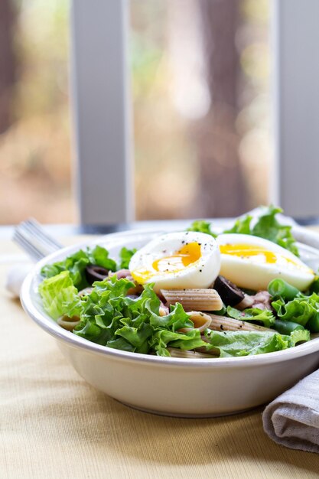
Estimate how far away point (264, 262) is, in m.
0.787
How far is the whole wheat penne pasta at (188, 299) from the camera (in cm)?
73.5
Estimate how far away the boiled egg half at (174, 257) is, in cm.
77.7
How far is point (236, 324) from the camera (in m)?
0.730
